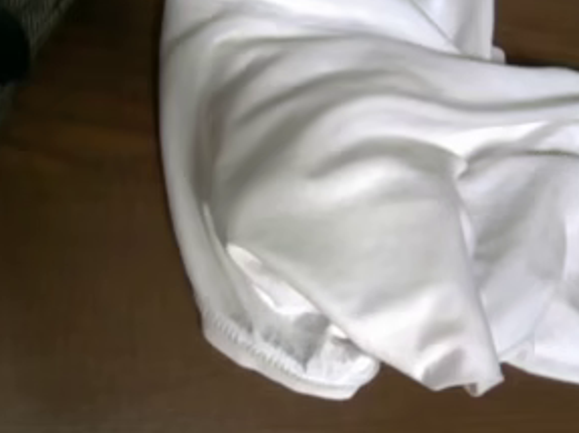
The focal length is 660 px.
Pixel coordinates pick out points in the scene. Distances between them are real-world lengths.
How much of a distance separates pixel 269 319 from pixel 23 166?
5.05 inches

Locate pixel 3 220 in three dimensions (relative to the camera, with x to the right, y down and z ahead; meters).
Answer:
(-0.123, 0.002, 0.280)

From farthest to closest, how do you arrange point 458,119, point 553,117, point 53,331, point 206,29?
point 553,117 → point 458,119 → point 206,29 → point 53,331

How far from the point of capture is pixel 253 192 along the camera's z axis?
0.919 feet

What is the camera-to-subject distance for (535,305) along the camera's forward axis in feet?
1.124

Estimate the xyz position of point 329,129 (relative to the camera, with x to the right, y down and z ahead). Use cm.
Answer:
(1.8, -3.8, 29.3)

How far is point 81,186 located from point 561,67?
29.1 centimetres

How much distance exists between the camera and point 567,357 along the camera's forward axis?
1.178ft

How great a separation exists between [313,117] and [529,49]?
0.581ft

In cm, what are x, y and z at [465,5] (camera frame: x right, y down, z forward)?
(9.7, -11.7, 37.3)

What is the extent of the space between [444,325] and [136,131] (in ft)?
0.540

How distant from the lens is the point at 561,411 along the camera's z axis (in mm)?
361

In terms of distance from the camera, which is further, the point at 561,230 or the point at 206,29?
the point at 561,230

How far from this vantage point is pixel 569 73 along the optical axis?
37.7cm

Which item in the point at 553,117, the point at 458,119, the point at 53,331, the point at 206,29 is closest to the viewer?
the point at 53,331

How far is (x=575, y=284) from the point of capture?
363mm

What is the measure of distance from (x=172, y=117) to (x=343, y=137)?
0.261 feet

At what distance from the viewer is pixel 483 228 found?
0.349m

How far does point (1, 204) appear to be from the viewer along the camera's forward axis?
0.281m

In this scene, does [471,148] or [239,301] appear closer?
[239,301]

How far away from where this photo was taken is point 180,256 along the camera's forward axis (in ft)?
0.997

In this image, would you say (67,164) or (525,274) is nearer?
(67,164)

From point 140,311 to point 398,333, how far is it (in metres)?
0.115
